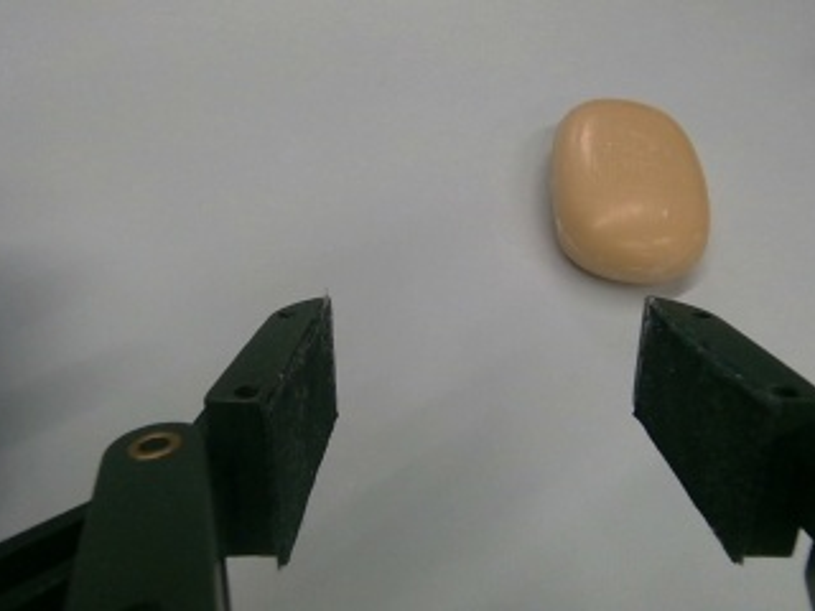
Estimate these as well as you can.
Does a 77 mm opening suffice to grasp the soap bar at x=630, y=189 across its width?
Answer: Yep
